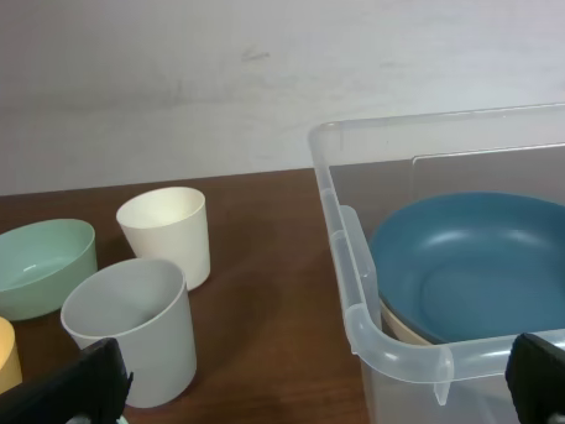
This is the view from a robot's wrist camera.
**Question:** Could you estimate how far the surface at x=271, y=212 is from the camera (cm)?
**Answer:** About 50.8 cm

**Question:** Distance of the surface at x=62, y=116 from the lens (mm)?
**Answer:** About 593 mm

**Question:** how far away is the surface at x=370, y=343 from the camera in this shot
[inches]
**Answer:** About 6.2 in

